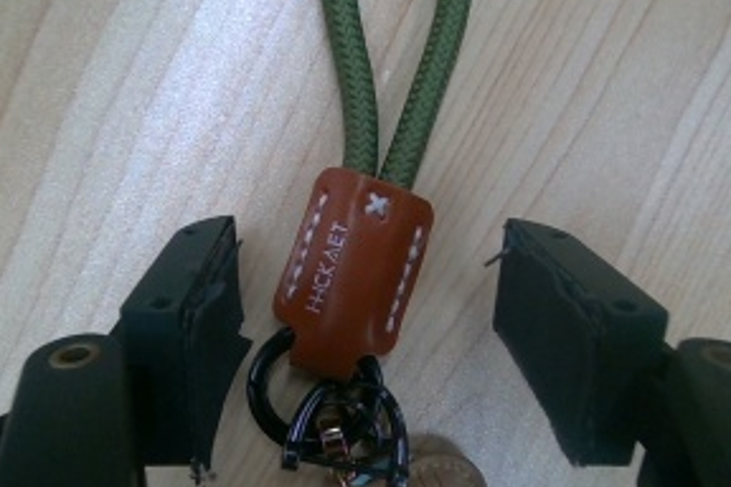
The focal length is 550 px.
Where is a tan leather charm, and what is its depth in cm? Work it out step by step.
Position in the image: (351, 270)
Edges: (316, 374), (380, 181)
Apparent span = sqrt((380 - 316)**2 + (374 - 181)**2) = 203 px
Physical span ~ 4.0 cm
Distance from the camera = focal length * physical span / apparent span = 550 * 4.0 / 203 = 10.8 cm
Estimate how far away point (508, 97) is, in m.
0.120
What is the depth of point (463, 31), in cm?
11.4
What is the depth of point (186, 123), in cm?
11.4
